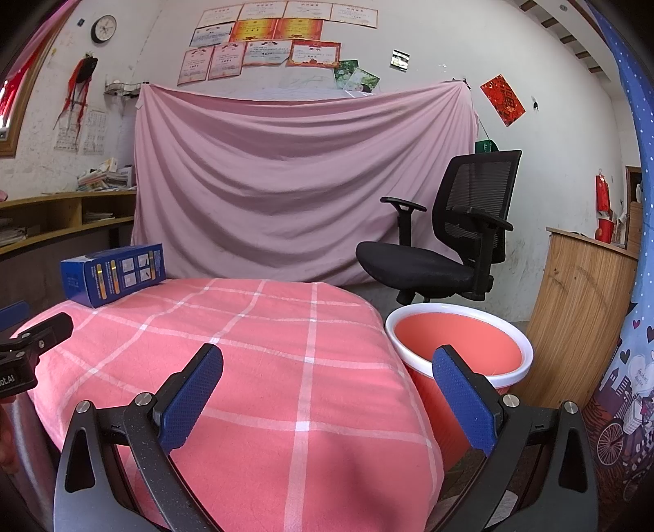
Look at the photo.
Operator: Distance of the spot at (258, 249) from the lens?
Robot: 117.1 cm
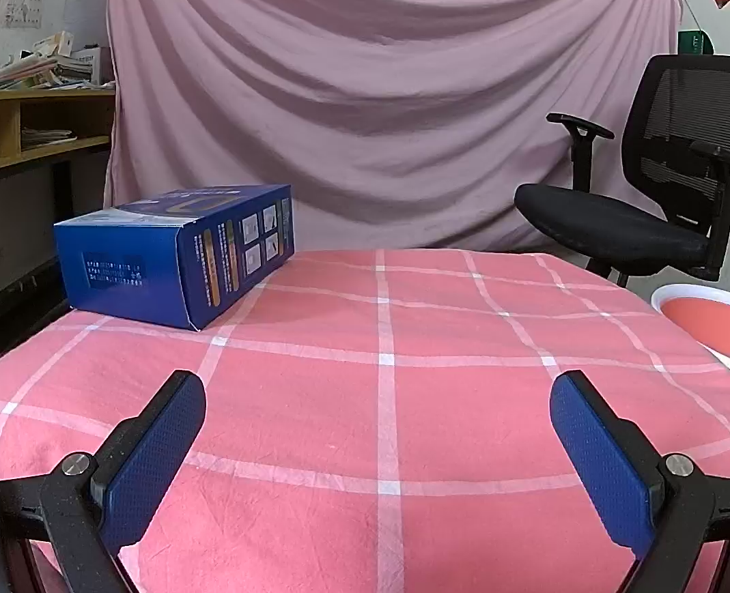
Operator: Distance of the spot at (591, 280) from the lens?
Robot: 46.2 cm
